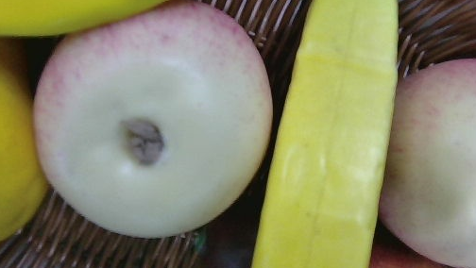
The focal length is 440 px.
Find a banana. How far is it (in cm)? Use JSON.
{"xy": [330, 171], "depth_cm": 11.9}
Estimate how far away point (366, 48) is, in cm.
12.8
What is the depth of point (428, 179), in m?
0.148
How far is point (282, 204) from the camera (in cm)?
11.9
